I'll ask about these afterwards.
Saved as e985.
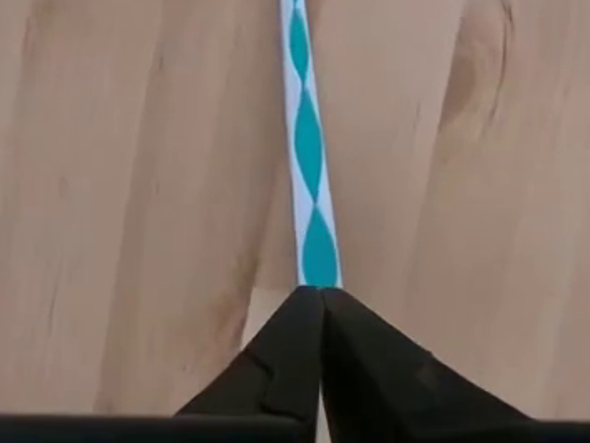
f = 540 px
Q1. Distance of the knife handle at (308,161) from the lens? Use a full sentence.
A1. The knife handle at (308,161) has a depth from the camera of 0.16 m.

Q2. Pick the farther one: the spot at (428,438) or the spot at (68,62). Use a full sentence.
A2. In terms of distance to the camera, between the spot at (428,438) and the spot at (68,62) the larger belongs to the spot at (68,62).

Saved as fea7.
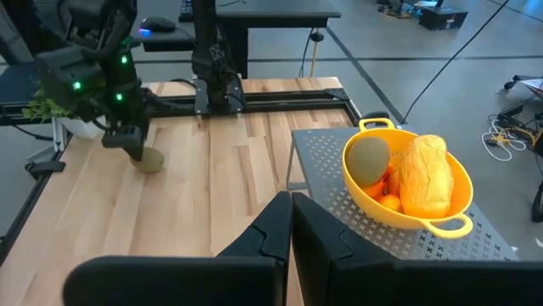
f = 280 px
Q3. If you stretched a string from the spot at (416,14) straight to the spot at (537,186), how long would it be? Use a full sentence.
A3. Measured point to point, the spot at (416,14) and the spot at (537,186) are 3.33 m apart.

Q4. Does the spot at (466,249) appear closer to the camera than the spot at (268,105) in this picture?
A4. Yes

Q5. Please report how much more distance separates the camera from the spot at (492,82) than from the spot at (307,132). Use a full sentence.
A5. Behind the spot at (307,132), at a greater camera distance, sits the spot at (492,82), by 2.32 m.

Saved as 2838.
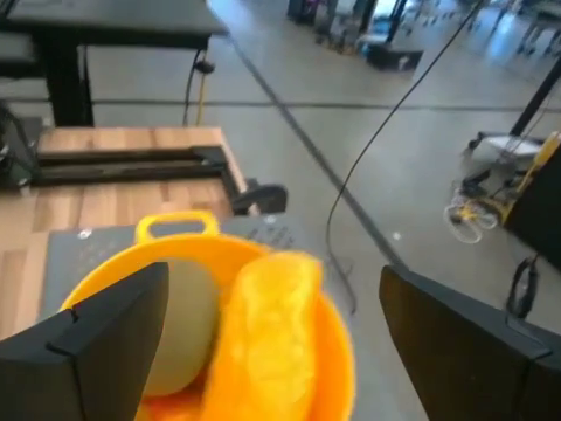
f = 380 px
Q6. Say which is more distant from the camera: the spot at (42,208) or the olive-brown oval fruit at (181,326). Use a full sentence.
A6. Ranking the spot at (42,208) and the olive-brown oval fruit at (181,326) by depth, the farther comes out as the spot at (42,208).

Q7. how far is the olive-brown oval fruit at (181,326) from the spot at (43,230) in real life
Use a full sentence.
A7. The Euclidean distance from the spot at (43,230) to the olive-brown oval fruit at (181,326) measures 0.41 m.

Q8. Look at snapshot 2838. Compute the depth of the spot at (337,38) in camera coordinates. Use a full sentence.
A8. The estimated depth of the spot at (337,38) from the camera is 4.53 m.

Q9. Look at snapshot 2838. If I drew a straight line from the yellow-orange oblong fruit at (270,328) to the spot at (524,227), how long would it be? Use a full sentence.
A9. Between the yellow-orange oblong fruit at (270,328) and the spot at (524,227), the distance is 2.41 m.

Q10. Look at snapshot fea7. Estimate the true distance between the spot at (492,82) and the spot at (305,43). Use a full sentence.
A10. The Euclidean distance from the spot at (492,82) to the spot at (305,43) measures 2.02 m.

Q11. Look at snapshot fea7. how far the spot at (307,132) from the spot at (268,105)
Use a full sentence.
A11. Between the spot at (307,132) and the spot at (268,105), the distance is 0.32 m.

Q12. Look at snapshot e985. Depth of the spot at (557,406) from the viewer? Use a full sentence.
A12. Relative to the camera, the spot at (557,406) sits at a depth of 0.16 m.

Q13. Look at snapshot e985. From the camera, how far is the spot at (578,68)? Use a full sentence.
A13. The spot at (578,68) is at a depth of 0.16 m.

